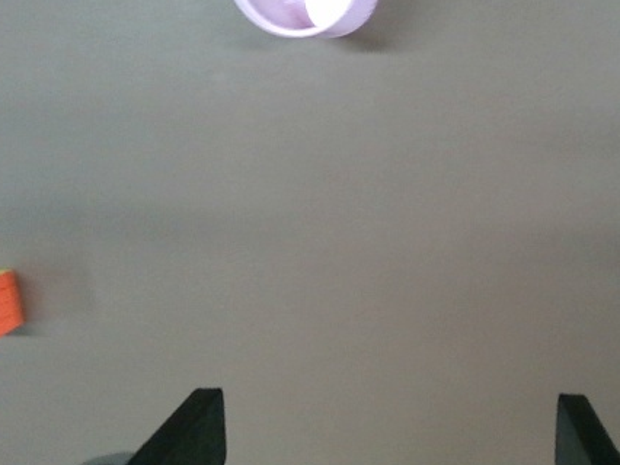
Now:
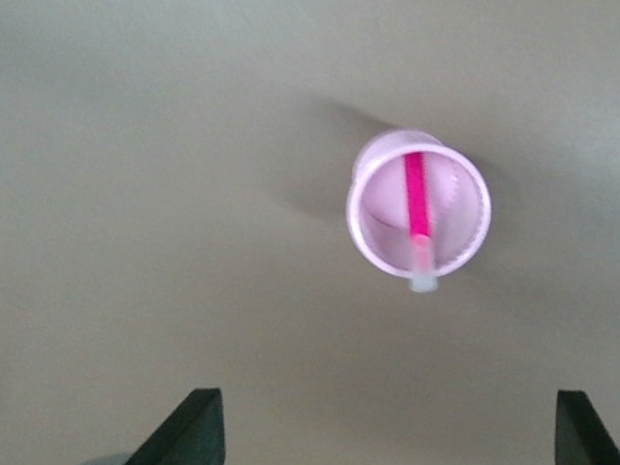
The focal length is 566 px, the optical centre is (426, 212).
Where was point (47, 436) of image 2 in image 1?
[133, 319]
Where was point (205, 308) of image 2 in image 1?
[206, 167]
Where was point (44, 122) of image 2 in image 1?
[34, 45]
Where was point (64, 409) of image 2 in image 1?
[136, 291]
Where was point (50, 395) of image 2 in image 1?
[122, 282]
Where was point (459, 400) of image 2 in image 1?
[465, 193]
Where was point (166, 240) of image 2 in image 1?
[154, 115]
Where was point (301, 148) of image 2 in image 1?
out of view
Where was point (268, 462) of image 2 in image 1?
[312, 303]
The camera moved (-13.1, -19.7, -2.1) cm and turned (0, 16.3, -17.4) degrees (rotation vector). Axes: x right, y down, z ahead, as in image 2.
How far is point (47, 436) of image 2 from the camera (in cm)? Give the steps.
Same point in image 1: (133, 319)
Lens distortion: small
Corrected for the turn = (133, 319) rotated by (0, -16.3, 17.4) degrees = (-138, 202)
Disparity in y = 202 − 436 = -234 px
Pixels from centre = 202 − 212 = -10 px
Depth = (focal length × move down − pixels from centre × move ahead) ÷ disparity = (566 × (-19.7) − (-10) × (-2.1)) ÷ (-234) = (-11150.2 − 21) ÷ (-234) = -11171.2 ÷ (-234) = 47.7 cm
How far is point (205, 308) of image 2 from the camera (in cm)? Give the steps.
Same point in image 1: (206, 167)
Lens distortion: small
Corrected for the turn = (206, 167) rotated by (0, -16.3, 17.4) degrees = (24, 58)
Disparity in y = 58 − 308 = -250 px
Pixels from centre = 58 − 212 = -154 px
Depth = (focal length × move down − pixels from centre × move ahead) ÷ disparity = (566 × (-19.7) − (-154) × (-2.1)) ÷ (-250) = (-11150.2 − 323.4) ÷ (-250) = -11473.6 ÷ (-250) = 45.9 cm
